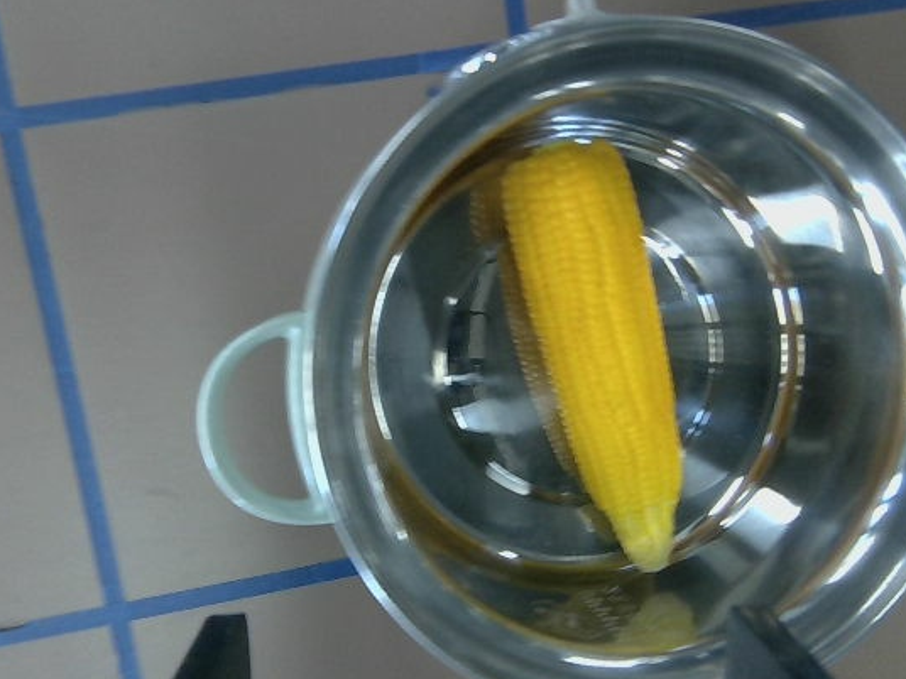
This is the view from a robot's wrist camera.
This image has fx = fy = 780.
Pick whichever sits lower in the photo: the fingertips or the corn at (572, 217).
the fingertips
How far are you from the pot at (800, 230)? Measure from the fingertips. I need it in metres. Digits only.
0.22
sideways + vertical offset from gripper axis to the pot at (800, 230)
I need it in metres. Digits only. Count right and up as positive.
0.14, 0.09
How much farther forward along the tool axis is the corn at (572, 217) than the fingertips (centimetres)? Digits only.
14
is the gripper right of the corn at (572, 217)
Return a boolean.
false
